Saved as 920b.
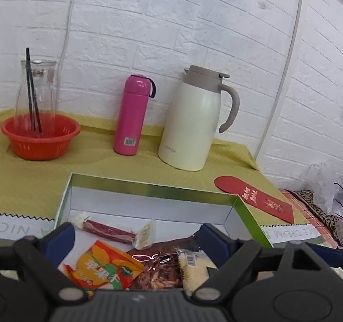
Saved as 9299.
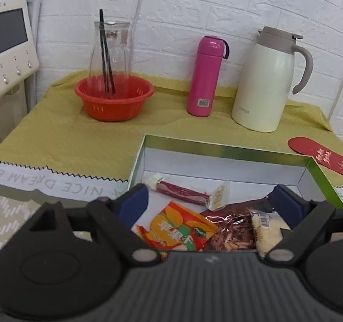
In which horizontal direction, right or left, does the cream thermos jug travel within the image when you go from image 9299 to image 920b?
left
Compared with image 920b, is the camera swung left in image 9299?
yes
